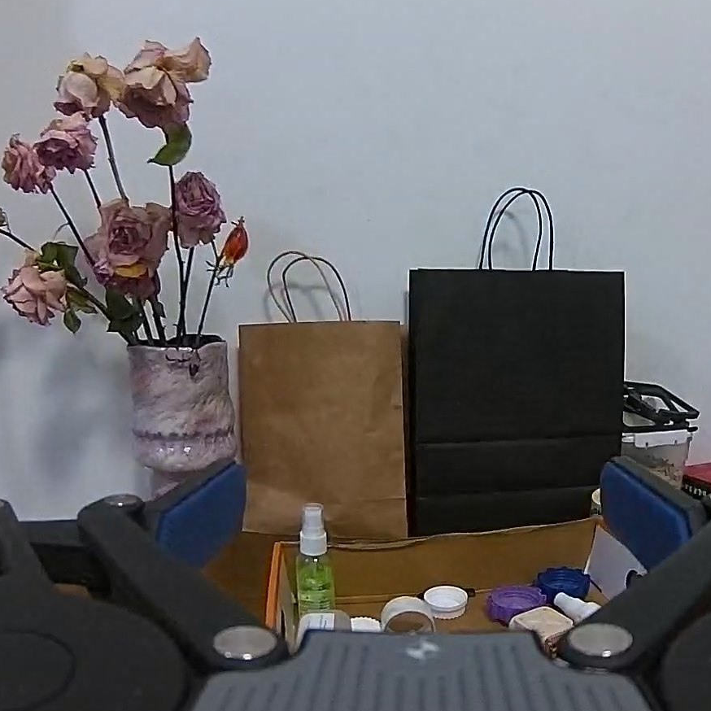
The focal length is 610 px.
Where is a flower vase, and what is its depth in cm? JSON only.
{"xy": [185, 432], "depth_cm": 65.3}
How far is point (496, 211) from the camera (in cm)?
79.7
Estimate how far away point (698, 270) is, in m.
0.833
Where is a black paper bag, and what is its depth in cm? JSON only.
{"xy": [516, 355], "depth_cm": 70.0}
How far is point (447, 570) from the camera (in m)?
0.565
